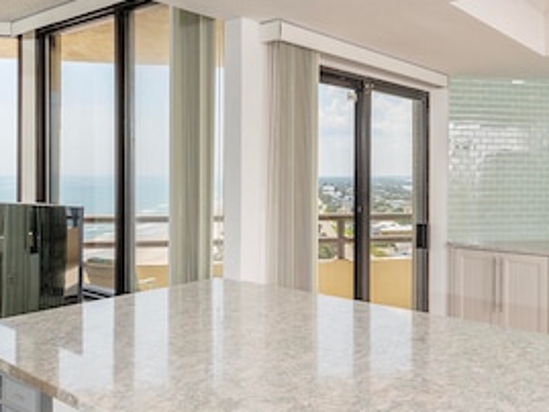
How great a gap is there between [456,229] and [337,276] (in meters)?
1.25

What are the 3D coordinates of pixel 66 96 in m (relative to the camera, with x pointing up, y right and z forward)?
(0.75, -1.33, 4.01)

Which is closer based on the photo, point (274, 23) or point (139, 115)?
point (274, 23)

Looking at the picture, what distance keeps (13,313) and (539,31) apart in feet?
11.0

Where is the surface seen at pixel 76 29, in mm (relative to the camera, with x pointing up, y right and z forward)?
(1184, -1254, 3936)

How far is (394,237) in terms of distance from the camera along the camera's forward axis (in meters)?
4.03

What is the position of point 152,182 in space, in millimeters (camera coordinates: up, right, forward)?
(147, -654, 3359)

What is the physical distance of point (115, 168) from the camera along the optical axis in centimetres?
352

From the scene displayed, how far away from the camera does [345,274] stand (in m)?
3.65

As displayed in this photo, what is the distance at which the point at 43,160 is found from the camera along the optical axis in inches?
163

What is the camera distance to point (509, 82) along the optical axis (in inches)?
162

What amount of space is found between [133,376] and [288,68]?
6.07 ft

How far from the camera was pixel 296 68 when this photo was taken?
287cm

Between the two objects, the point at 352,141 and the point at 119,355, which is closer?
the point at 119,355

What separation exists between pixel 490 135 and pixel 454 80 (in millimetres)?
532

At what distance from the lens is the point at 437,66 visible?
3.77m

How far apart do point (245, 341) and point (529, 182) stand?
10.9 feet

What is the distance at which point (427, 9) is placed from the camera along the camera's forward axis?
251cm

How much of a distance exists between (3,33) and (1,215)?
1.88 meters

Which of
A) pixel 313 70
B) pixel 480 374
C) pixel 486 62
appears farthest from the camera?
pixel 486 62

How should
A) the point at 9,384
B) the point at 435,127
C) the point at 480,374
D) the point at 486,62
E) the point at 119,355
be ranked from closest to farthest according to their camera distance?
1. the point at 480,374
2. the point at 119,355
3. the point at 9,384
4. the point at 486,62
5. the point at 435,127

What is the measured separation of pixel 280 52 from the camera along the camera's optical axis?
9.17 ft

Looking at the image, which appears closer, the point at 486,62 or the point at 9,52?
the point at 486,62
